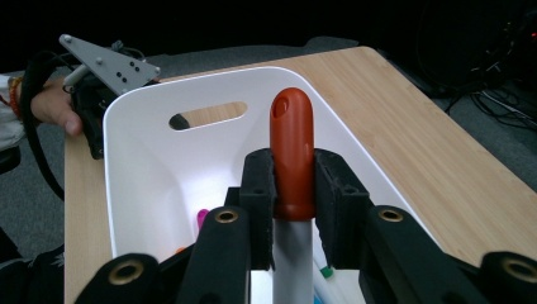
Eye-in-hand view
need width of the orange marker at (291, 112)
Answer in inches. 0.6 inches
